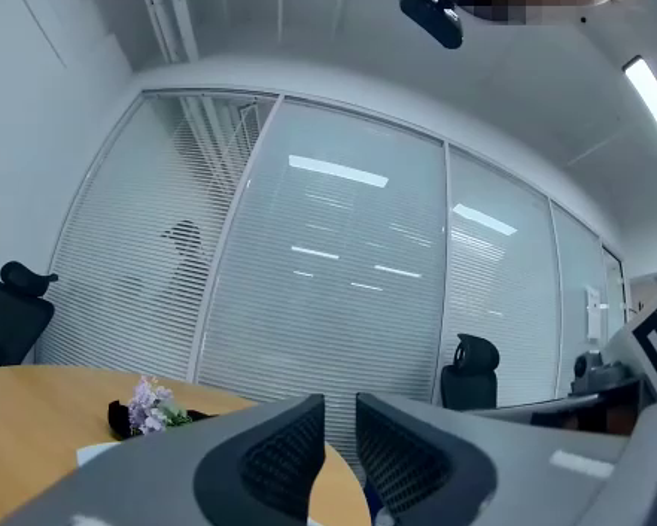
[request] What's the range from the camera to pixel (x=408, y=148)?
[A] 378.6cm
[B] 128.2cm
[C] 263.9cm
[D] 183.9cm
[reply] [B]
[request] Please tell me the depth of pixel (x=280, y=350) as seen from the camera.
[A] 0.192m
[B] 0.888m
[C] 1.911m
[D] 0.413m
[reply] [B]
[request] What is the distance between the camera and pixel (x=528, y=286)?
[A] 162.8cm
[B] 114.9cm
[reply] [B]
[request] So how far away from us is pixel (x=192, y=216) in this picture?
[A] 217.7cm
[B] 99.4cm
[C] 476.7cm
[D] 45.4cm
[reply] [B]
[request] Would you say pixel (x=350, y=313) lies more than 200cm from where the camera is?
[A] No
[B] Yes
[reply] [A]
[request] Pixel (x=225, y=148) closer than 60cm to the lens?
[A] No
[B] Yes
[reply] [A]
